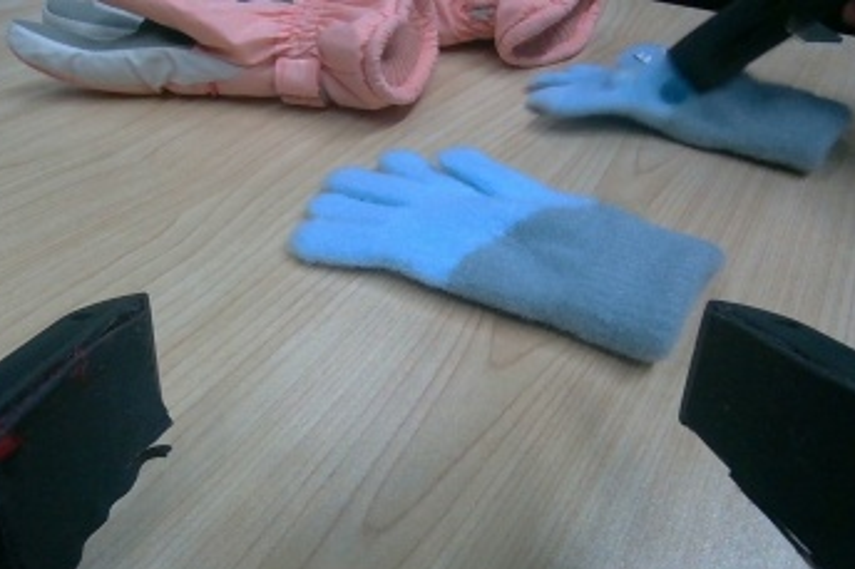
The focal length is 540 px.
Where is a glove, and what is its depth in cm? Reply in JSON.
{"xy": [530, 249], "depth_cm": 17.1}
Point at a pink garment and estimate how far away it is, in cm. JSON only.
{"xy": [346, 53], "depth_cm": 23.0}
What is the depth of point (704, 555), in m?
0.12
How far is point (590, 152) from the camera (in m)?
0.24
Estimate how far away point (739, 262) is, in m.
0.19
